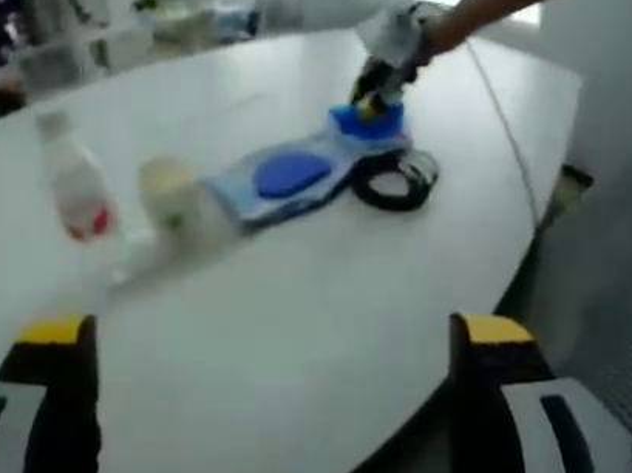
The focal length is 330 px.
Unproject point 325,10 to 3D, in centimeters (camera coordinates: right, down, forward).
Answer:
(11.9, -159.2, 193.8)

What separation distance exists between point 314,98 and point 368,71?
227 millimetres

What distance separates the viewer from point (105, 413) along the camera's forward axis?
0.606 feet

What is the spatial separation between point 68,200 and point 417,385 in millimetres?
307

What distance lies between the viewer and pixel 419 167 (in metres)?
0.429

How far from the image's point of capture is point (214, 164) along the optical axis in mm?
441

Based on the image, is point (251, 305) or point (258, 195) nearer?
point (251, 305)

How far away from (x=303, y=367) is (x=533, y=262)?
27.5cm

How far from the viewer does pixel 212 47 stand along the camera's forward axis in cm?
268.3

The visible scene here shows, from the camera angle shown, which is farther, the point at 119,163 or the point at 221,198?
the point at 119,163

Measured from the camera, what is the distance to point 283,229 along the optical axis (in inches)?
13.76

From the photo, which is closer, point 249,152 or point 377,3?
point 249,152

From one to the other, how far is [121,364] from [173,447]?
0.084m

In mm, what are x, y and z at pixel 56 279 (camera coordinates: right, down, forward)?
(-269, 58, 266)

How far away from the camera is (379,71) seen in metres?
0.424

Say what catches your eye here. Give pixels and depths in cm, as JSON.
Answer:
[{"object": "plastic bottle", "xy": [74, 190], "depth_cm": 20.3}, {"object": "pack", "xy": [371, 124], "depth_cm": 49.0}, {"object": "cup", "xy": [170, 195], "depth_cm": 26.7}]

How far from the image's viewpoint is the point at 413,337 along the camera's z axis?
10.15 inches

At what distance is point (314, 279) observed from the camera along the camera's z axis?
0.991 ft
